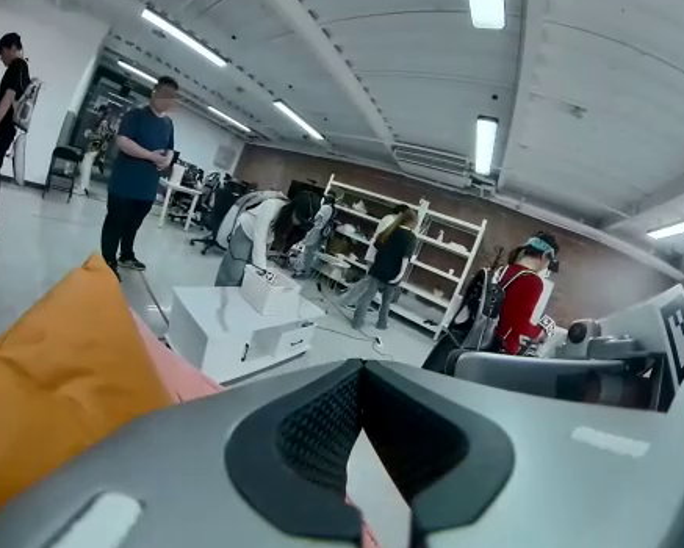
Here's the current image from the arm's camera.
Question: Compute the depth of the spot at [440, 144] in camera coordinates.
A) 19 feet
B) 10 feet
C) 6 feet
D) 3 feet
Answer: B

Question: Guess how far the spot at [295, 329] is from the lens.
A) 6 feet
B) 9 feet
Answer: A

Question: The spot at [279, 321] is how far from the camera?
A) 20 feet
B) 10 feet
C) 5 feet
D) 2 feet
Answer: C

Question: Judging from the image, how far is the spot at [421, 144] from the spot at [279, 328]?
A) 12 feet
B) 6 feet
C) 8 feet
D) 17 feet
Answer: A

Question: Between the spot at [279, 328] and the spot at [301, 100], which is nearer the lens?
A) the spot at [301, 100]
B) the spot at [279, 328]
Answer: B

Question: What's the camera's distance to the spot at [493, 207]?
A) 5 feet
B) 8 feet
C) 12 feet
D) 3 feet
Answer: C

